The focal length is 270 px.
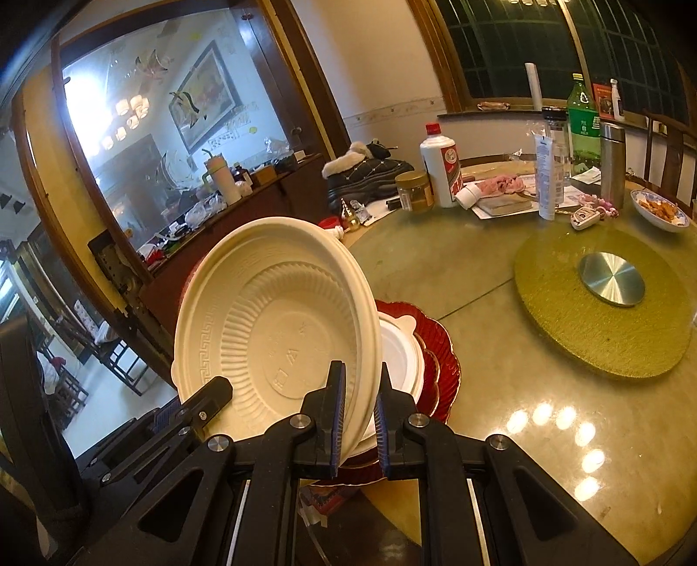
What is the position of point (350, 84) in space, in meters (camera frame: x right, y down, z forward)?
(-0.036, -1.548, 1.475)

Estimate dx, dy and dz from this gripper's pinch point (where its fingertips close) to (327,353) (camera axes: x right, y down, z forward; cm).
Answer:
(-1.8, -0.4, 2.7)

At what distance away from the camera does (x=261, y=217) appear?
4.099 ft

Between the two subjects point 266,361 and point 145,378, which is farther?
point 145,378

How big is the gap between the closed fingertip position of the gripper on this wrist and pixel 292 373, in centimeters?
5.4

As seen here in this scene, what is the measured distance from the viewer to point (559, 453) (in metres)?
0.170

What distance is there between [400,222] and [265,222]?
19.29 inches

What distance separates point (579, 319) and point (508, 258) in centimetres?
17.8

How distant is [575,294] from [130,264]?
1372mm

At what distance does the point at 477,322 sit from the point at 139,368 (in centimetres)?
278.5

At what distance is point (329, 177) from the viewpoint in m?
0.681

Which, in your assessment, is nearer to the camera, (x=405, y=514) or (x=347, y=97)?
(x=405, y=514)

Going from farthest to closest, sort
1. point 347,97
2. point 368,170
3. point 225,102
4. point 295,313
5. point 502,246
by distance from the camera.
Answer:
point 347,97
point 225,102
point 368,170
point 502,246
point 295,313

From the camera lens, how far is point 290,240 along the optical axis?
14.6 centimetres

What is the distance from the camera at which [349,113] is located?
1674 mm

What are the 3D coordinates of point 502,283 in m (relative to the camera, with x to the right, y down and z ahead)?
(0.220, -0.023, 0.359)

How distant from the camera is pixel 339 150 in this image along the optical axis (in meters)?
1.639

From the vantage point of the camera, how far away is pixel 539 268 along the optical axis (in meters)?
0.327

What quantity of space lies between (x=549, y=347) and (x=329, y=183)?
0.651m

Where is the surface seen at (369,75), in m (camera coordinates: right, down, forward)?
(0.094, -1.534, 1.364)

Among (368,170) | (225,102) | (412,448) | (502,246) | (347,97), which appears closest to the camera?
(412,448)

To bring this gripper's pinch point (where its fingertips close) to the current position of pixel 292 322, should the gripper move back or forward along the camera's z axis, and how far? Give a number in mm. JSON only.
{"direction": "forward", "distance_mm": 39}

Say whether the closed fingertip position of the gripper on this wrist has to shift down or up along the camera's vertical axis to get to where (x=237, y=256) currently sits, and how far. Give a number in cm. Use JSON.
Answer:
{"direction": "up", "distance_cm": 6.3}

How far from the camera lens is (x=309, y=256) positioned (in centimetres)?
14.9

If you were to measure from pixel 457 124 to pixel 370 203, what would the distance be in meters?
1.200

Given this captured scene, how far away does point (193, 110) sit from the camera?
922mm
